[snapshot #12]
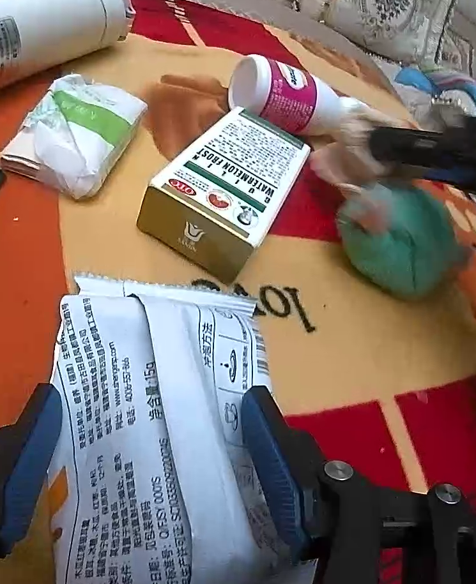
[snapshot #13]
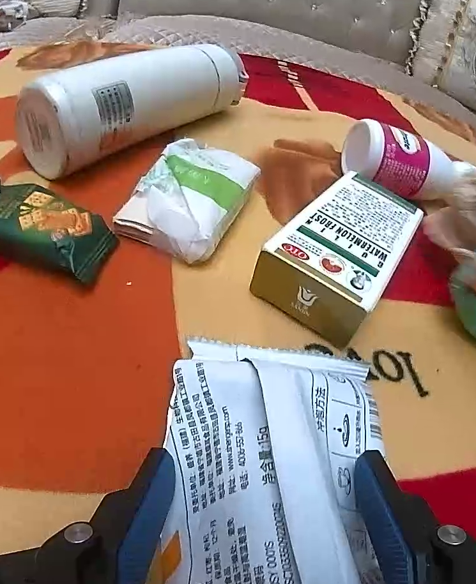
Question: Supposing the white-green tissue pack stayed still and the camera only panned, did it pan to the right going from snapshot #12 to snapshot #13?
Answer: No

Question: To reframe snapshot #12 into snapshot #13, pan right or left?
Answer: Left

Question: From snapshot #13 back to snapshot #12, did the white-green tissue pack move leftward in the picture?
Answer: Yes

